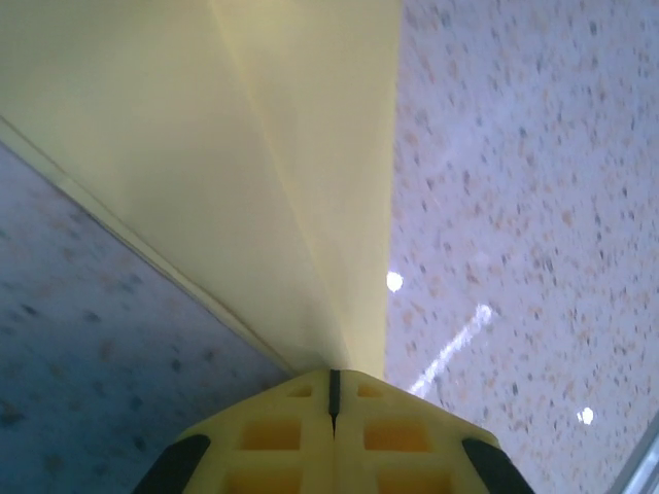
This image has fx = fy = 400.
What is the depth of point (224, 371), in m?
0.09
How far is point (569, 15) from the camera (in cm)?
12.3
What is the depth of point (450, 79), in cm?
10.4
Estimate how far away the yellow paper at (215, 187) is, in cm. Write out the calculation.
Physical size ≈ 6.8 cm
Edge pixels: (61, 187), (389, 187)
Size in pixels = 389 − 61 = 328 px
Distance = focal length × physical size / size in pixels = 400 × 6.8 / 328 = 8.3 cm
